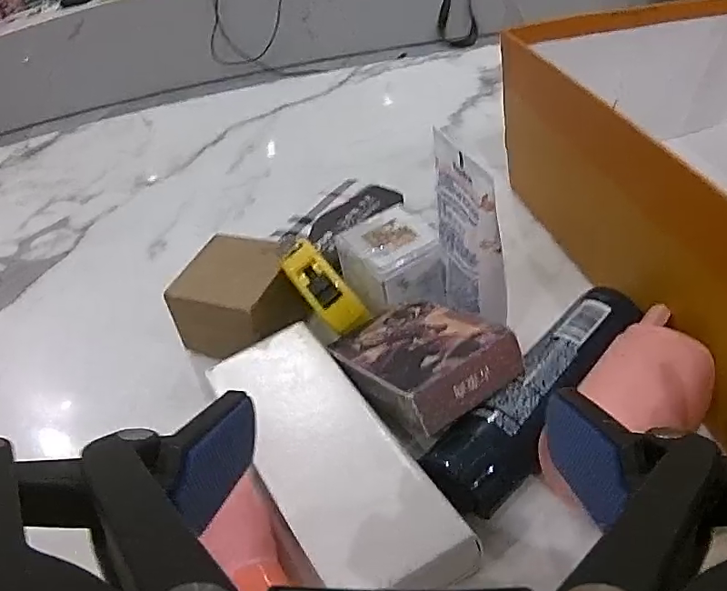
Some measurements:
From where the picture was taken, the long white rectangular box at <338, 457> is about 11.0 inches away.
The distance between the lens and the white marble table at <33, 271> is 18.9 inches.
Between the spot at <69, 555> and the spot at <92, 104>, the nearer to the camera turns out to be the spot at <69, 555>.
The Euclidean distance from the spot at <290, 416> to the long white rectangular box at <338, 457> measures 1.3 inches.
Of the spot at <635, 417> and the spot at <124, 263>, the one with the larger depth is the spot at <124, 263>.
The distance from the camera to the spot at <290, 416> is 11.8 inches.
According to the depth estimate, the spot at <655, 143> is 10.4 inches from the camera.
